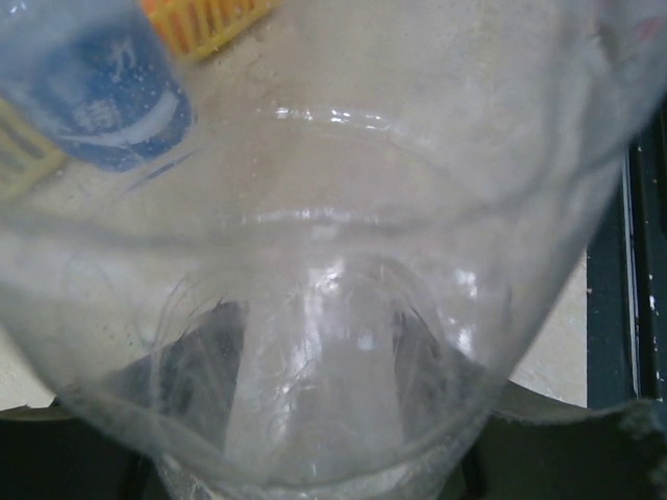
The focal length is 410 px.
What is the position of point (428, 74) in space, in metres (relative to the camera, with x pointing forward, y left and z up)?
(0.325, -0.071, 0.144)

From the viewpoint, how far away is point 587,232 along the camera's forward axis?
0.857 ft

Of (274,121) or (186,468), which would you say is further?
(274,121)

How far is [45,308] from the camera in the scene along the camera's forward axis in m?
0.256

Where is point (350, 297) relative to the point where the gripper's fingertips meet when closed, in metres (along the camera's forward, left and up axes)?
(0.098, -0.015, -0.002)

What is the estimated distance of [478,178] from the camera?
288 mm

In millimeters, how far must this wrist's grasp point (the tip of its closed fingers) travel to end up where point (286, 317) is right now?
95

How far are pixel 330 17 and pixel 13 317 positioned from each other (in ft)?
1.104

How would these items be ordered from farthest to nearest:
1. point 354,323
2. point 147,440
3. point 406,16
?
1. point 406,16
2. point 354,323
3. point 147,440

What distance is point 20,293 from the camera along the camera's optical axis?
260 mm

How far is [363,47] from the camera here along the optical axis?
340mm

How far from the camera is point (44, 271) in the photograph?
26.4 cm

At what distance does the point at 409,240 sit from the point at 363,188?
4.9 centimetres

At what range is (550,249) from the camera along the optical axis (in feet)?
0.853

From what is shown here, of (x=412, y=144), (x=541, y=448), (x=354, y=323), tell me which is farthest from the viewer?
(x=412, y=144)

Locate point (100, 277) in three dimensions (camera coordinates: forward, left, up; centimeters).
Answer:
(25.9, 15.4, -1.6)

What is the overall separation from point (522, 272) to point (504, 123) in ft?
0.386

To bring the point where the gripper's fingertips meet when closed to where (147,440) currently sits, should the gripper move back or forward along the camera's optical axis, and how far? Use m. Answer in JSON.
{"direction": "back", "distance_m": 0.075}

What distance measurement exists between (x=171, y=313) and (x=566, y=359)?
0.234 m

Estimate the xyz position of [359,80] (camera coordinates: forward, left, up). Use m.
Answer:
(0.325, -0.015, 0.139)

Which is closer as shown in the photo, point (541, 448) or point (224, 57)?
point (541, 448)

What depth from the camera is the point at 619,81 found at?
302mm

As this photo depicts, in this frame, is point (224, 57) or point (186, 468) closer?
point (186, 468)

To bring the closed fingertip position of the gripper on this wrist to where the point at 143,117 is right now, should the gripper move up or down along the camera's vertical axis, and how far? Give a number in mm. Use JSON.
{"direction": "up", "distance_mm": 79}

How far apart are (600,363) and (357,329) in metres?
0.139

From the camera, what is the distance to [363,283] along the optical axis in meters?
0.251

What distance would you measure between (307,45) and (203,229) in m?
0.189
